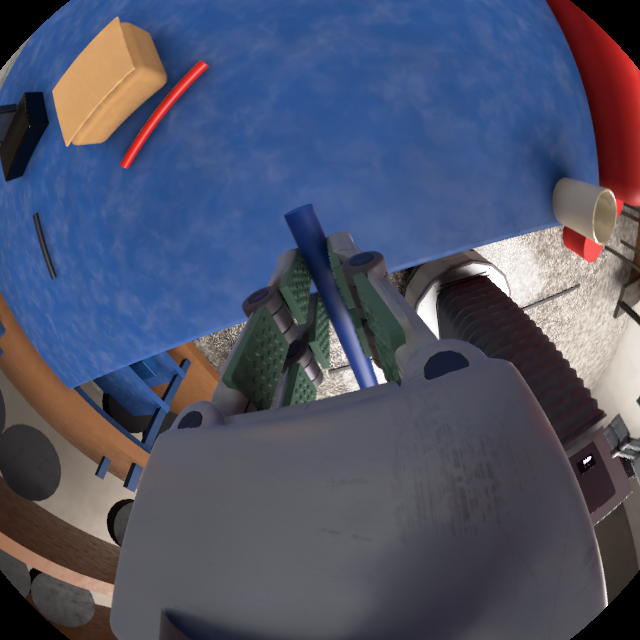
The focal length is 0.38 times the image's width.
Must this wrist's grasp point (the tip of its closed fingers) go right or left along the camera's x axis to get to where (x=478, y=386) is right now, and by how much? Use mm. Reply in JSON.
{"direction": "right", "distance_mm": 19}

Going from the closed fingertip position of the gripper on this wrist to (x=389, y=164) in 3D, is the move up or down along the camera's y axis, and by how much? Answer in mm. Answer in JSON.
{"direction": "up", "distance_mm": 175}

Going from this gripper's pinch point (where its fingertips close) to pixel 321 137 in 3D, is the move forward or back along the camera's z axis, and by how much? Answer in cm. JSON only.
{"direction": "forward", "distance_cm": 10.3}

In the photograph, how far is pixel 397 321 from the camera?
2.09 inches

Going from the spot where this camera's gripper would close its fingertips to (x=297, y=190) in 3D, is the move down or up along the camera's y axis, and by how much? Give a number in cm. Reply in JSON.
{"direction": "up", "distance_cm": 14.5}

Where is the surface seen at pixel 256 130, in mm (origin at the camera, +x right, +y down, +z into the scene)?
(-76, -226, 224)

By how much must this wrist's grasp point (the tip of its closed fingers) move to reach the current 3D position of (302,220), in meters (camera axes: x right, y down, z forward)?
(-0.013, -0.035, -0.016)

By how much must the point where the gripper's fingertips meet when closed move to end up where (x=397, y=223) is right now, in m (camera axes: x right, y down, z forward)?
(0.096, -0.112, 0.163)

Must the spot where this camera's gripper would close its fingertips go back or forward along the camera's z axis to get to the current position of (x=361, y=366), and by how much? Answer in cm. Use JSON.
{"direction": "forward", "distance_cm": 4.0}

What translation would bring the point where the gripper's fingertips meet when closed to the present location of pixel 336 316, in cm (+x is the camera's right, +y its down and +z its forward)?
(0.5, 1.2, 1.6)

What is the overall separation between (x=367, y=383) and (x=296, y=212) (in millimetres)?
130

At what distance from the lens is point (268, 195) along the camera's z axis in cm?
27.3

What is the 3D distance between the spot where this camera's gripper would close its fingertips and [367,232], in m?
0.21

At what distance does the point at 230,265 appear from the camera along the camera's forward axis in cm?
32.8

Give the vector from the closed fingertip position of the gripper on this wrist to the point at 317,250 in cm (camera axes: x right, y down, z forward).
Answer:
(-0.6, -2.2, -0.7)

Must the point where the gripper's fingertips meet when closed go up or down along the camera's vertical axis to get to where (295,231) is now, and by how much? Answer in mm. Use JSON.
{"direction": "up", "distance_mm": 31}

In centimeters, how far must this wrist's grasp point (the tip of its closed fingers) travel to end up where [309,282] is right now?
1.2

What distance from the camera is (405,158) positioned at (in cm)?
24.1
